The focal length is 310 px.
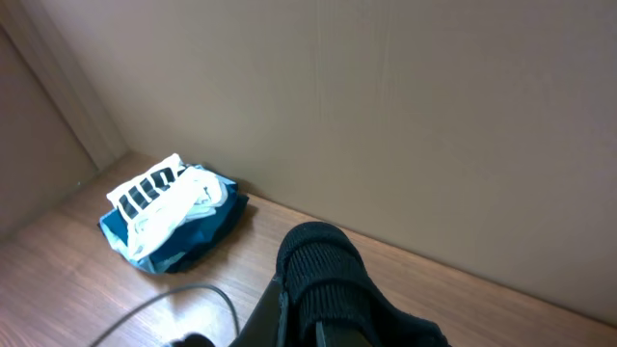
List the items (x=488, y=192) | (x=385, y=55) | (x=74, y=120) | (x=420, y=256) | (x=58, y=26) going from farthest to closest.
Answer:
1. (x=74, y=120)
2. (x=58, y=26)
3. (x=420, y=256)
4. (x=488, y=192)
5. (x=385, y=55)

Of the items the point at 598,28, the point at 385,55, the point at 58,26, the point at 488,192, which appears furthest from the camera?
the point at 58,26

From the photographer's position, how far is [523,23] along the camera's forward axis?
31.3cm

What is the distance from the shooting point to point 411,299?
0.603 m

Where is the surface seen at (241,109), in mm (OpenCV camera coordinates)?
(-127, -125, 620)

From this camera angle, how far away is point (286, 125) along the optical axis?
58.9cm

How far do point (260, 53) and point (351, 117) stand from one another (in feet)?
0.584

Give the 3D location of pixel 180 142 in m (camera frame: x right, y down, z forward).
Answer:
(-0.332, -0.081, 0.832)

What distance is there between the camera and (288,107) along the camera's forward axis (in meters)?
0.552

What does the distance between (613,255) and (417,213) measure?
274 mm

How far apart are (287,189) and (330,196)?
4.52 inches

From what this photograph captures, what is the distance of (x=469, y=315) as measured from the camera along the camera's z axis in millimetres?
571

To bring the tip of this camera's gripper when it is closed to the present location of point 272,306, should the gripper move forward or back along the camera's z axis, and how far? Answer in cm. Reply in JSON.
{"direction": "back", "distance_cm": 2.4}

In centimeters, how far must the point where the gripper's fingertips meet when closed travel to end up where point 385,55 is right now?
37.6

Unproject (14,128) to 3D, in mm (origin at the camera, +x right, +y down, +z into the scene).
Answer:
(-741, -112, 790)

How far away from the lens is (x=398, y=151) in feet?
1.653

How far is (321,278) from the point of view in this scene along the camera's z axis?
0.262 feet

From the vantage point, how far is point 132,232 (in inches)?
24.31

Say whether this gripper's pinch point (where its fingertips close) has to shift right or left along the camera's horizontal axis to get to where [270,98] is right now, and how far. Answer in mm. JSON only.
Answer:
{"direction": "left", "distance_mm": 63}

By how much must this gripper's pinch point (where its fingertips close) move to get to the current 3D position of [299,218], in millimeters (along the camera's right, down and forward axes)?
(-15, 78, 677)

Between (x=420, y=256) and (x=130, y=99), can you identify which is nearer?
(x=420, y=256)

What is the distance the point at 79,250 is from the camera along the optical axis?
2.463ft

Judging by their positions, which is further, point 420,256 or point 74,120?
point 74,120

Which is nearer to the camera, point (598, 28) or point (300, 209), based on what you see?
point (598, 28)

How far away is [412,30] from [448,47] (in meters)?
0.047

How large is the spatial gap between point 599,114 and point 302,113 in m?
0.389

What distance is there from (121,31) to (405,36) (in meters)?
0.571
